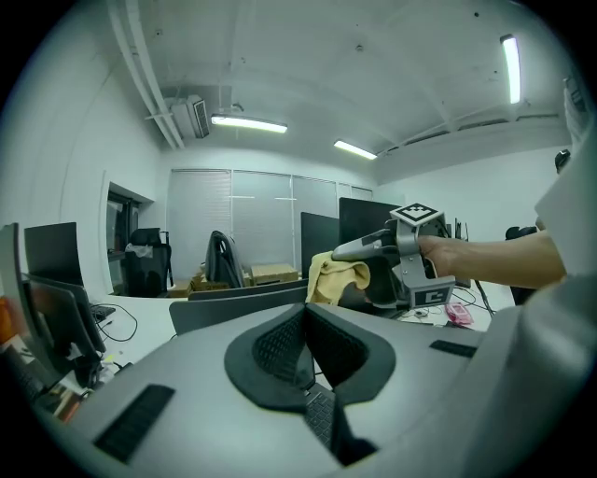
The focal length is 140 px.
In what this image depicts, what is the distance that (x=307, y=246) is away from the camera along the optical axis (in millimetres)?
496

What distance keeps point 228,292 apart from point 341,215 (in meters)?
0.34

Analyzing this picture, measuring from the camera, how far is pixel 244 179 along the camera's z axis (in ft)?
8.06

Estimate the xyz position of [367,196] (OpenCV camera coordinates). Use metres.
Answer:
(1.956, -1.145, 3.757)

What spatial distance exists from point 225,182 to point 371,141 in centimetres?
383.0

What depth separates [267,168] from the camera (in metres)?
2.62

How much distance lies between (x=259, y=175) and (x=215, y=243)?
6.607ft

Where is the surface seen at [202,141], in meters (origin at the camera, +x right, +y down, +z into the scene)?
(-1.838, -1.806, 2.065)

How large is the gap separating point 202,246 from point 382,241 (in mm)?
2719

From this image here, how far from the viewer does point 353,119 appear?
2239 millimetres

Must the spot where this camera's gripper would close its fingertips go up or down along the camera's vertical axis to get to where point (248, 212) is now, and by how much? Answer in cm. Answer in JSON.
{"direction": "up", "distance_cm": 49.4}

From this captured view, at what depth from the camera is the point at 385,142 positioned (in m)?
3.14

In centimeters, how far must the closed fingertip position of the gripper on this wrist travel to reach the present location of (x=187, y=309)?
32.8

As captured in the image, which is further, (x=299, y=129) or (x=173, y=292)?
(x=299, y=129)

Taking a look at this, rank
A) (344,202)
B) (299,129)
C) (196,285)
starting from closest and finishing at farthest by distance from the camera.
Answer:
(344,202) < (196,285) < (299,129)

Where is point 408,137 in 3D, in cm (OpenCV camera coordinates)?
(289.1, -262.0, 271.8)

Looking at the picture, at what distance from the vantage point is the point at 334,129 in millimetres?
2892

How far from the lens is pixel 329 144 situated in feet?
10.48

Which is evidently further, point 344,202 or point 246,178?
point 246,178

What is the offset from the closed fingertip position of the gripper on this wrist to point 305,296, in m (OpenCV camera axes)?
(0.009, 0.110, 0.252)

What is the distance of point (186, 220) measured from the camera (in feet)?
6.76

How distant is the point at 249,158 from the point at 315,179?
1499 millimetres

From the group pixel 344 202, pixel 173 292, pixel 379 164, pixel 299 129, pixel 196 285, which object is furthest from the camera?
pixel 379 164

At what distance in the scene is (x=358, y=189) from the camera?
3615 millimetres

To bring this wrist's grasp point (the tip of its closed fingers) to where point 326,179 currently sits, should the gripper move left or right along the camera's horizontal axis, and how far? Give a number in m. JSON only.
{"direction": "right", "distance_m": 0.625}

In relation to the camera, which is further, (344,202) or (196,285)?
(196,285)

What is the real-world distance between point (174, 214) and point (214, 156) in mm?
1271
